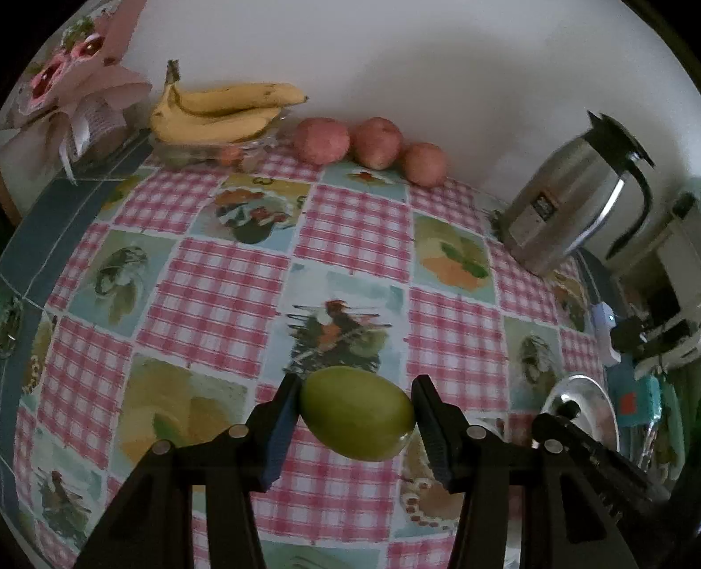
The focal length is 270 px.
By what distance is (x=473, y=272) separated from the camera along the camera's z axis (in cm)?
31.0

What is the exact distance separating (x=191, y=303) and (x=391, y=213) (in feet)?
0.807

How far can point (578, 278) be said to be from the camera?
1.271 ft

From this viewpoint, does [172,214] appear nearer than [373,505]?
No

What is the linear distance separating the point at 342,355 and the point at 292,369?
1.74 inches

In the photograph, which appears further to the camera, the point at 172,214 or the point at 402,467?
the point at 172,214

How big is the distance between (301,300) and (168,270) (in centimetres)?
14.0

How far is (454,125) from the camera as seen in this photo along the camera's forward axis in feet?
1.154

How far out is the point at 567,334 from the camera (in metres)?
0.304

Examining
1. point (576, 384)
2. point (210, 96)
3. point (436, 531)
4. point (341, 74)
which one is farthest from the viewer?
point (341, 74)

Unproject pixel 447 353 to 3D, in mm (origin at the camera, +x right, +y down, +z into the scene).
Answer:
(94, 66, 246)

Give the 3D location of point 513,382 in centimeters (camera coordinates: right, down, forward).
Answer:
(18.0, 10.4, 24.5)

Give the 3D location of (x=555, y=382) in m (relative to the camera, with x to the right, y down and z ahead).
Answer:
(0.262, 0.118, 0.257)

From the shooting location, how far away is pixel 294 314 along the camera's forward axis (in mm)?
235

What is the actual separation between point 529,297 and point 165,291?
1.431 ft

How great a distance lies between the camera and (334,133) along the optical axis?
0.322m

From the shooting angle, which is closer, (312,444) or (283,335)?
(312,444)

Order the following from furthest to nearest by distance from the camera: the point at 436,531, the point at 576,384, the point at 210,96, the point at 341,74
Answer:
the point at 341,74 → the point at 210,96 → the point at 576,384 → the point at 436,531

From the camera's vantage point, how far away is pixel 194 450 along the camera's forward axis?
2.34 inches

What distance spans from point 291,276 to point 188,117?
0.272m

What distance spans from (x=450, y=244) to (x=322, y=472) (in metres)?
0.289

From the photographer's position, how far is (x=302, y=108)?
1.157ft

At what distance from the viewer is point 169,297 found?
21.4 centimetres
